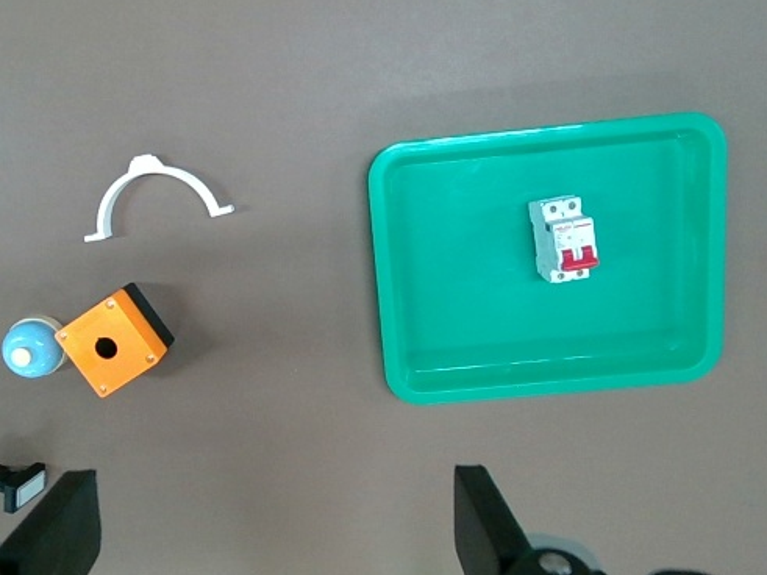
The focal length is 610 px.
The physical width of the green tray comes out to 33.3 cm.
